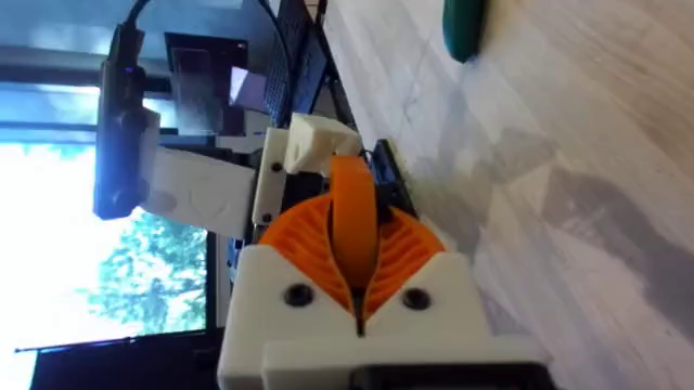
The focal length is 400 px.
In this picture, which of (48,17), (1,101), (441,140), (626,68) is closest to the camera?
(626,68)

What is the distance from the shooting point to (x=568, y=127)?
0.262 m

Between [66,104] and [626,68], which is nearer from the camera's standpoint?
[626,68]

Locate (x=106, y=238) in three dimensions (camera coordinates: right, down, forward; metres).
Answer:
(-1.880, 0.381, 3.041)

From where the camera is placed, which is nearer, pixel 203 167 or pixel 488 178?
pixel 203 167

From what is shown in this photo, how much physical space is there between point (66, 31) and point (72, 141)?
86.3 centimetres

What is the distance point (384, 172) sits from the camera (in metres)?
0.532

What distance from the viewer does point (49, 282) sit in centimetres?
288.0

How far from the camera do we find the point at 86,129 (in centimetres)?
312.3

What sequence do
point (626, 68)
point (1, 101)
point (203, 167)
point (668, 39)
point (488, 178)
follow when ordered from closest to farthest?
1. point (668, 39)
2. point (626, 68)
3. point (203, 167)
4. point (488, 178)
5. point (1, 101)

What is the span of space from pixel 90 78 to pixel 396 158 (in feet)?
10.492

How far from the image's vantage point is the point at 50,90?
2.903m

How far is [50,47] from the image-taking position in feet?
9.271

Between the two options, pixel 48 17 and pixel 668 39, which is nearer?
pixel 668 39

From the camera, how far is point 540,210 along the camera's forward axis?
0.939 ft

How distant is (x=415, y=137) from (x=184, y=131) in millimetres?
1916

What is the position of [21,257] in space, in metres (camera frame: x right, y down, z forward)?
(-2.365, 0.487, 2.832)

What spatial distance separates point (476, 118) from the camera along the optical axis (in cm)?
35.7

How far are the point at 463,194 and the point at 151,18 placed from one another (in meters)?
3.147

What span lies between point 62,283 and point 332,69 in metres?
3.031

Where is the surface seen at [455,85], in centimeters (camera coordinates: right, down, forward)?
(10.2, -10.2, 38.7)

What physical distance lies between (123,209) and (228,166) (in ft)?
0.286

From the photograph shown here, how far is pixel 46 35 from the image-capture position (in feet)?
8.996
